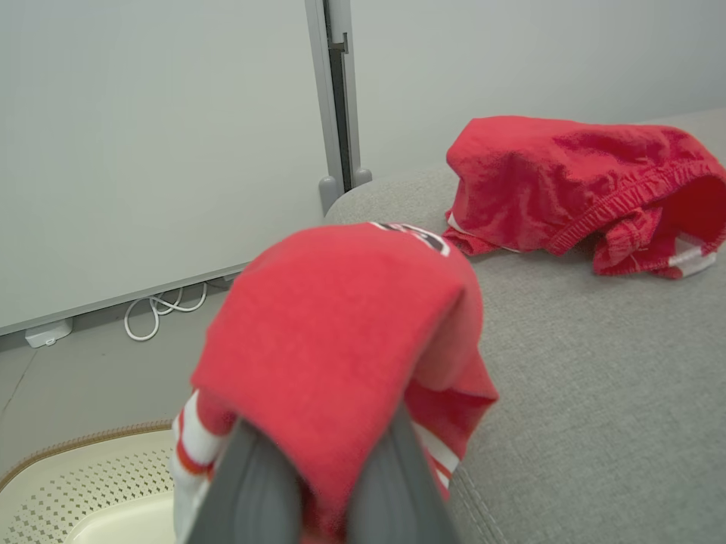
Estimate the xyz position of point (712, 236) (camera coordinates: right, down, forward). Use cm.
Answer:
(23.3, -2.4, 25.8)

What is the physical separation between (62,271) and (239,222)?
0.380 meters

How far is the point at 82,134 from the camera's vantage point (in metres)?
0.582

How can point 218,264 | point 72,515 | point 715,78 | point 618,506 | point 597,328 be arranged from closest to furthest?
point 618,506 → point 597,328 → point 72,515 → point 218,264 → point 715,78

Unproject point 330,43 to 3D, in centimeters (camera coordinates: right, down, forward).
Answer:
(-5.8, -41.1, 64.9)

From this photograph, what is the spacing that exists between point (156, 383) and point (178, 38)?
623 mm

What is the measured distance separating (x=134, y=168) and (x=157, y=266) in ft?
0.728

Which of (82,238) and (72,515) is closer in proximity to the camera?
(72,515)

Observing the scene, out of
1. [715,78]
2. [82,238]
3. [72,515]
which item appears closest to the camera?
[72,515]

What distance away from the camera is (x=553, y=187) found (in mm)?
267

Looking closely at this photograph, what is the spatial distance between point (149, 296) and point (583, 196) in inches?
36.46

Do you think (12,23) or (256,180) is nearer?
(12,23)

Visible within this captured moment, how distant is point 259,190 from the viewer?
75.4 centimetres

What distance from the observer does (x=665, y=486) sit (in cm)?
19.2

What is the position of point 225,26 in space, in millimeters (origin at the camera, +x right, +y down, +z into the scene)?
(-224, -404, 574)

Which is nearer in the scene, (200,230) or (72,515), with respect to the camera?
(72,515)

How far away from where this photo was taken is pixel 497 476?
0.697 feet

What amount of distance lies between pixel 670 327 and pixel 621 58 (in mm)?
853

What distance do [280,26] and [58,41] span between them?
0.348 m

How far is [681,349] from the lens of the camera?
0.244 meters

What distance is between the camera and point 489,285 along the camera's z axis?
307 mm

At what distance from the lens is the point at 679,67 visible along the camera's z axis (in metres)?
0.898

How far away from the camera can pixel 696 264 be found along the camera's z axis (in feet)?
0.932
